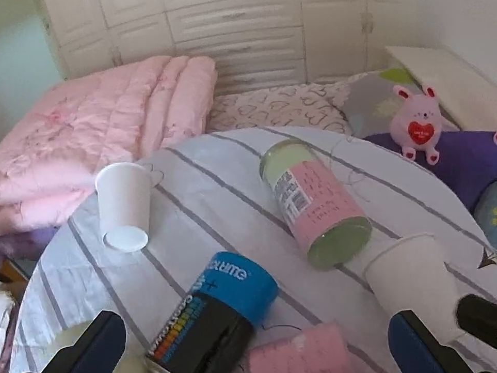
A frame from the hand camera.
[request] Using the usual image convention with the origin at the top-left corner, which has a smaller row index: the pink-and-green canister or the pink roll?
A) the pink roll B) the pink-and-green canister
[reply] B
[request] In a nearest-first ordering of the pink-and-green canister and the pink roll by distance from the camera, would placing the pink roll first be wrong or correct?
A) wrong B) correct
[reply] B
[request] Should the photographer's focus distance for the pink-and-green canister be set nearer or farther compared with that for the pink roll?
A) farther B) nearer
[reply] A
